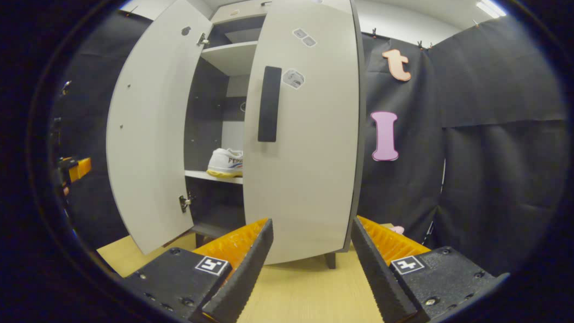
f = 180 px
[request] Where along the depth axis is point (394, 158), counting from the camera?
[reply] 832 mm
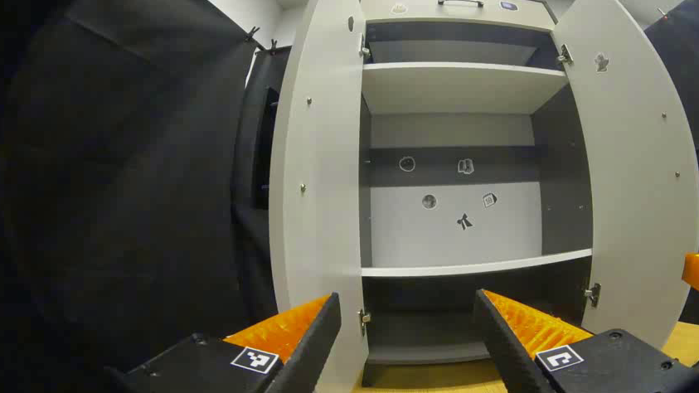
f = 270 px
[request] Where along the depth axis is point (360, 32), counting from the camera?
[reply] 485 mm
